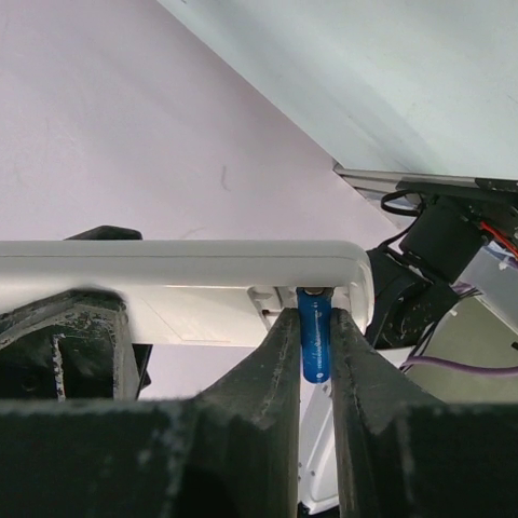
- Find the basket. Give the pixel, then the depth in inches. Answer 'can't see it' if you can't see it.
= can't see it
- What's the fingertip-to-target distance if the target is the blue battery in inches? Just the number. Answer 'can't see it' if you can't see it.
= 0.7
